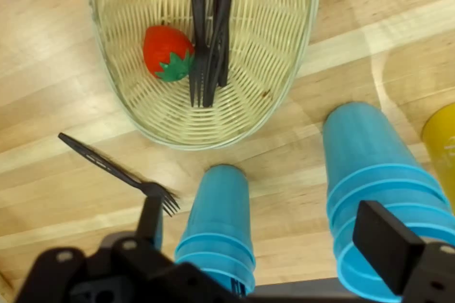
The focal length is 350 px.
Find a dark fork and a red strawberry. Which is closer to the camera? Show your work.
Dark fork: at (108, 165), depth: about 42.3 cm
Red strawberry: at (164, 47), depth: about 28.0 cm
Comparison: 28.0 < 42.3
Closer to the camera: red strawberry
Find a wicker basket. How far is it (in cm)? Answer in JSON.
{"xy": [258, 87], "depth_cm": 30.6}
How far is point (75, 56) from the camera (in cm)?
34.9
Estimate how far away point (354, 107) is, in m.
0.32
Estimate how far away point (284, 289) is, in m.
0.53
